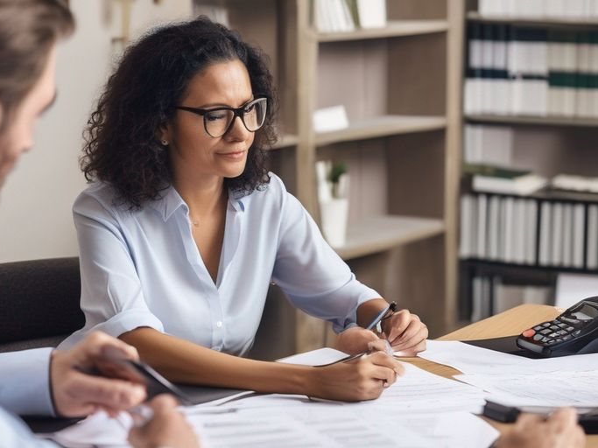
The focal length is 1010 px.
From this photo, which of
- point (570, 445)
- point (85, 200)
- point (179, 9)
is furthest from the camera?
point (179, 9)

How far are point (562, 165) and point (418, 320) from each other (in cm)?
255

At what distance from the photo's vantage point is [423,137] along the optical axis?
4.17m

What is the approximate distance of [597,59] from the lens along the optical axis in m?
3.88

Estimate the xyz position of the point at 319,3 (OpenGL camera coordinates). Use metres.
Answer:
(0.07, 0.77, -3.52)

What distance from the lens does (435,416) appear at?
4.74 ft

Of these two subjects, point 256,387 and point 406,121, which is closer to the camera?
point 256,387

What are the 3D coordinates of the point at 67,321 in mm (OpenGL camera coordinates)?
(-437, -184, -1895)

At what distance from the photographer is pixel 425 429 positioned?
4.55ft

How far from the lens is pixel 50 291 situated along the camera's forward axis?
186cm

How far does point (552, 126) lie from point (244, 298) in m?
2.51

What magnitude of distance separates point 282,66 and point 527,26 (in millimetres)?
1152

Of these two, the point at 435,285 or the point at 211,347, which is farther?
the point at 435,285

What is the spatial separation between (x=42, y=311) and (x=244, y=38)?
5.85 feet

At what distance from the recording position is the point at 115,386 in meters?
1.21

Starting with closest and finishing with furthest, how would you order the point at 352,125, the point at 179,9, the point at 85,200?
the point at 85,200 → the point at 179,9 → the point at 352,125

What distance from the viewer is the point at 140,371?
116 cm

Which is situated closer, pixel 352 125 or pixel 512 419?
pixel 512 419

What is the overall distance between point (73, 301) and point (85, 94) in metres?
1.20

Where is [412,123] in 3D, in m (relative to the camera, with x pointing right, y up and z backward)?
(0.45, 0.39, -3.95)

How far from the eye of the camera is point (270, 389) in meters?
1.57

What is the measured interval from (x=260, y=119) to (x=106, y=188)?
1.13 ft

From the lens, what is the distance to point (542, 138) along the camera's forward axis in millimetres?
4199
